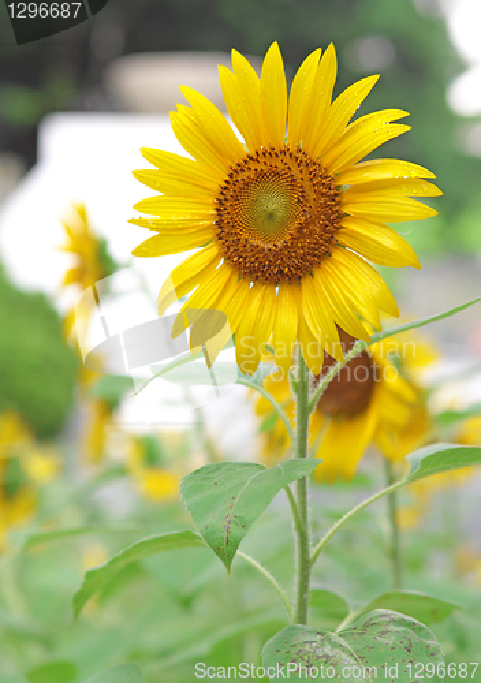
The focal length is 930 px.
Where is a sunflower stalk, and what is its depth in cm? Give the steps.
Pixel: (301, 497)
Edges: (301, 353), (301, 623)
Apparent span = 623 − 353 = 270 px
True span ≈ 16.2 cm
Depth = focal length × true span ÷ apparent span = 930 × 16.2 ÷ 270 = 55.8 cm
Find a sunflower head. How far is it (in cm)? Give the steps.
Pixel: (282, 209)
Edges: (276, 45), (279, 365)
Apparent span = √((279 − 276)² + (365 − 45)²) = 320 px
True span ≈ 19.0 cm
Depth = focal length × true span ÷ apparent span = 930 × 19.0 ÷ 320 = 55.2 cm
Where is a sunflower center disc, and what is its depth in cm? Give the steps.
Pixel: (278, 215)
Edges: (254, 279), (299, 149)
Apparent span = √((299 − 254)² + (279 − 149)²) = 138 px
True span ≈ 8.5 cm
Depth = focal length × true span ÷ apparent span = 930 × 8.5 ÷ 138 = 57.3 cm
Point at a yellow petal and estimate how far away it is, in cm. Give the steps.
Pixel: (320, 99)
Edges: (309, 152), (331, 43)
Apparent span = √((331 − 309)² + (152 − 43)²) = 111 px
True span ≈ 6.4 cm
Depth = focal length × true span ÷ apparent span = 930 × 6.4 ÷ 111 = 53.6 cm
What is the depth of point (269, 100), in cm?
54.4
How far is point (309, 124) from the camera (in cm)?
54.4
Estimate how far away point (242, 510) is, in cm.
47.5
